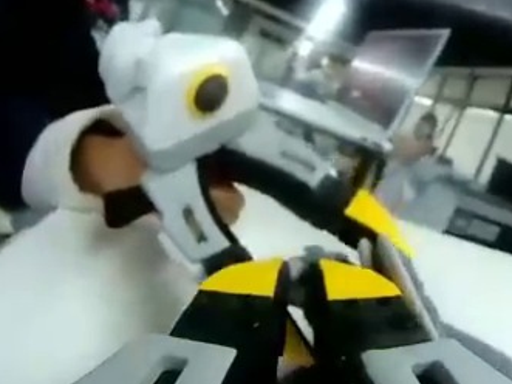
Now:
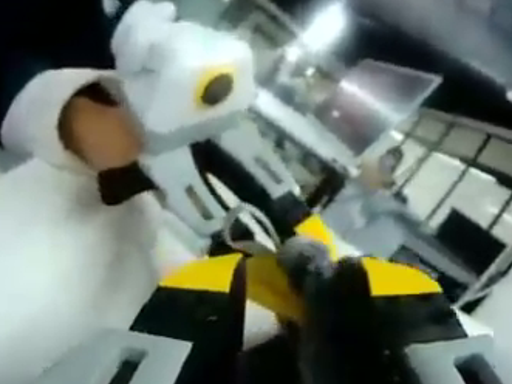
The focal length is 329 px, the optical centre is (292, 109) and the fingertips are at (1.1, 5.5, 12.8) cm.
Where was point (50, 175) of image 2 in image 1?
[74, 221]
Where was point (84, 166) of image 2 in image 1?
[100, 202]
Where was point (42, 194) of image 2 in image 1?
[71, 242]
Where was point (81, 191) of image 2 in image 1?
[102, 229]
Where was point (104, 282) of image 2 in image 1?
[144, 321]
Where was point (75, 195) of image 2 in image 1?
[99, 236]
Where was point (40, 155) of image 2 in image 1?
[63, 204]
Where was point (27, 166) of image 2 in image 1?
[50, 217]
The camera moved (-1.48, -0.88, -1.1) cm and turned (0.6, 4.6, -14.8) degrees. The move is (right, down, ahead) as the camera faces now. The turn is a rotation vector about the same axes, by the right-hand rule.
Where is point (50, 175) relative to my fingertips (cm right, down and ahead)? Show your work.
Same point in image 1: (74, 221)
Lens distortion: noticeable, but triangulation still works here
Corrected for the turn = (74, 221) rotated by (-0.6, -4.6, 14.8) degrees = (9, 165)
Disparity in x = 9 - 50 = -41 px
Pixels from centre = 9 - 292 = -283 px
Depth = (focal length × move right - pixels from centre × move ahead) / disparity = (329 × (-1.48) - (-283) × (-1.1)) / (-41) = (-486.92 - 311.3) / (-41) = -798.22 / (-41) = 19.5 cm
Right of the camera ≈ -18.3 cm
Down from the camera ≈ 5.0 cm
Offset = (right, down, depth) - fingertips = (-18.3, 5.0, 19.5) - (1.1, 5.5, 12.8) = (-19.4, -0.5, 6.7) cm
Would the fingertips close on that exact spot? no
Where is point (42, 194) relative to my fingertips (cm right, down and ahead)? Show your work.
Same point in image 1: (71, 242)
Lens distortion: too large to triangulate
Estimated depth ≈ 17.0 cm
Right of the camera ≈ -17.0 cm
Down from the camera ≈ 5.8 cm
Offset = (right, down, depth) - fingertips = (-17.0, 5.8, 17.0) - (1.1, 5.5, 12.8) = (-18.1, 0.3, 4.2) cm
Would the fingertips close on that exact spot? no
